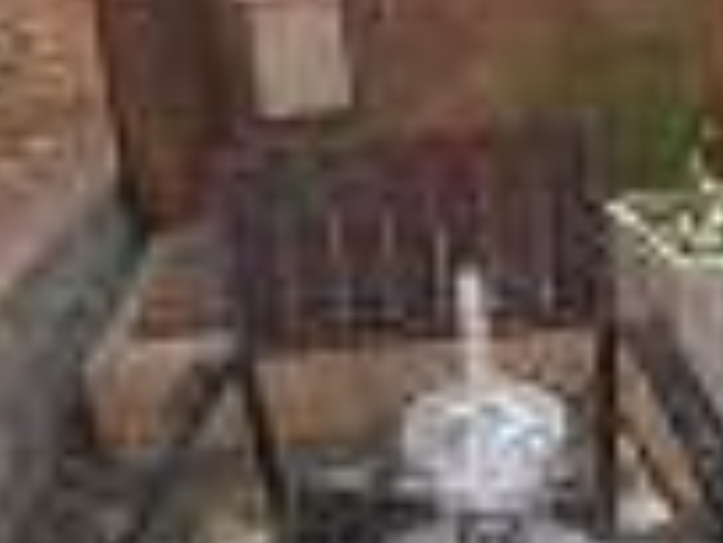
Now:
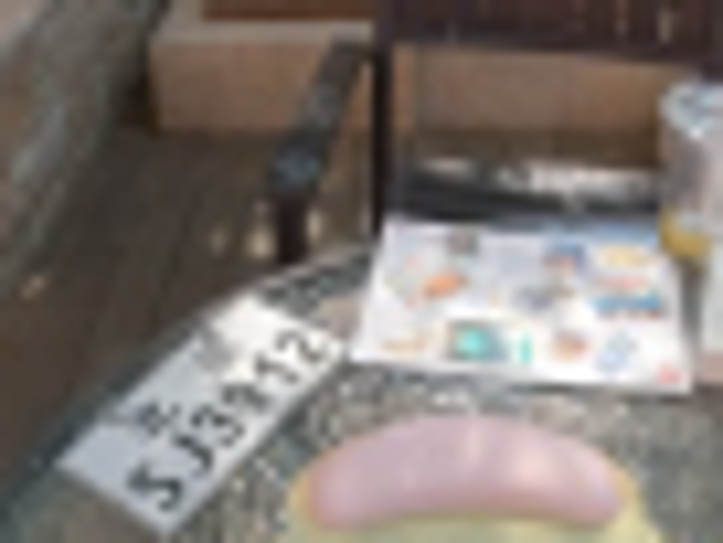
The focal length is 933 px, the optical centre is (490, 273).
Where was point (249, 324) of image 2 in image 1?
out of view
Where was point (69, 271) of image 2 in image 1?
out of view
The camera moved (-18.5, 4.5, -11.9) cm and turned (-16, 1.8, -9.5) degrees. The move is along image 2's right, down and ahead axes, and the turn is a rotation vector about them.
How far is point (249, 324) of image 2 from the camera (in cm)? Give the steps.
In image 1: out of view, so can't triangulate
Depth by eye ~ 58.1 cm
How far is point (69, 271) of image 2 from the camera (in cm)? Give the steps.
In image 1: out of view, so can't triangulate
Depth by eye ~ 176.7 cm
